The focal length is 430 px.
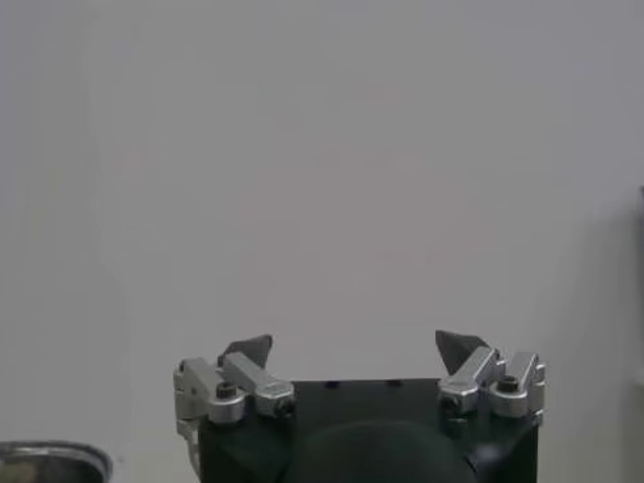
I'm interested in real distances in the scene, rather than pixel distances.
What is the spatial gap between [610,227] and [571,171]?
3.79 inches

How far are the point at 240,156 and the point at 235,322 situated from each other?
0.228 meters

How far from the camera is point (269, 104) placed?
2.025 ft

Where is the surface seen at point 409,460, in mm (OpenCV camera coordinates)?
(25, 62, 120)

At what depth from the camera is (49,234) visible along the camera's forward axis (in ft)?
1.990

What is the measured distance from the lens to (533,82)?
61.0 centimetres

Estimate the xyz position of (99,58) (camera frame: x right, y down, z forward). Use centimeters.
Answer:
(-31.7, -26.0, 63.1)

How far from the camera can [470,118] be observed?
0.607 metres

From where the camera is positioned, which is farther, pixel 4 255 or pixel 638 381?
pixel 4 255

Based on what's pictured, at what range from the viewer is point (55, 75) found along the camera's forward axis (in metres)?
0.631

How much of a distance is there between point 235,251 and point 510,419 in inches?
19.31

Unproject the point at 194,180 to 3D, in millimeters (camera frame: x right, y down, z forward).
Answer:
(-175, -84, 609)

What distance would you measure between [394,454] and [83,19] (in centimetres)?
73.2

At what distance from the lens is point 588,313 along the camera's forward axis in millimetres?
573

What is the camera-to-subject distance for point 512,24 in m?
0.618

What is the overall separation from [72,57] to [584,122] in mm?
738

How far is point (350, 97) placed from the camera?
0.614m

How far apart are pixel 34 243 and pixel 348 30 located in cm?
52.7

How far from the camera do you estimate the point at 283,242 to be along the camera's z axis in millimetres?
597
